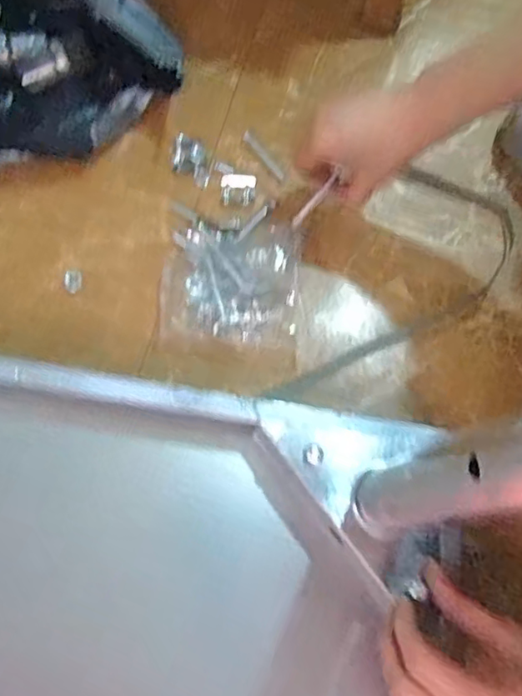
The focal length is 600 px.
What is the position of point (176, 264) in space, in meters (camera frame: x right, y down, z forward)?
(-0.068, -0.067, 0.475)

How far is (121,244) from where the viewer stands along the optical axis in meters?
0.48

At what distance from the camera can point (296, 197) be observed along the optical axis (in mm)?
503

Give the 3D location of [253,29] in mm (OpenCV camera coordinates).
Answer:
(-8, -359, 636)

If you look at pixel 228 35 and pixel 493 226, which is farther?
pixel 228 35

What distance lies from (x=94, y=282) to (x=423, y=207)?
0.29 metres

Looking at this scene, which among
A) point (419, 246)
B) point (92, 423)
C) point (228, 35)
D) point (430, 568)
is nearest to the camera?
point (430, 568)

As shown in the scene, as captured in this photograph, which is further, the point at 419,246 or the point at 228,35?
the point at 228,35

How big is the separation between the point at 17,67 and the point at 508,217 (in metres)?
0.45

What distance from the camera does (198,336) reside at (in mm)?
458

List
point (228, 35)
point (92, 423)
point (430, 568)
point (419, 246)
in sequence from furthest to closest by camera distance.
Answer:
point (228, 35), point (419, 246), point (92, 423), point (430, 568)

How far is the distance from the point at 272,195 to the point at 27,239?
20.7cm

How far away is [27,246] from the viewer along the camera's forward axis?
1.556ft

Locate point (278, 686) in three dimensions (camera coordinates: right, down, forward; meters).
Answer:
(0.011, 0.215, 0.426)

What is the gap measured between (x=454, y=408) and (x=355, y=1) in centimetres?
43.2

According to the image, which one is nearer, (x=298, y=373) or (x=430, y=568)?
(x=430, y=568)

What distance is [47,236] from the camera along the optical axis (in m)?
0.48

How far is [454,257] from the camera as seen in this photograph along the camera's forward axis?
0.50 meters

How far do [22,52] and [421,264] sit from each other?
15.54 inches

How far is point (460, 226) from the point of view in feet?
1.69

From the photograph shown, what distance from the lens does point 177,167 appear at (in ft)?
1.65

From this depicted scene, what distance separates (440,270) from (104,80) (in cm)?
33.0

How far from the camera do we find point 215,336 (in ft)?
1.50
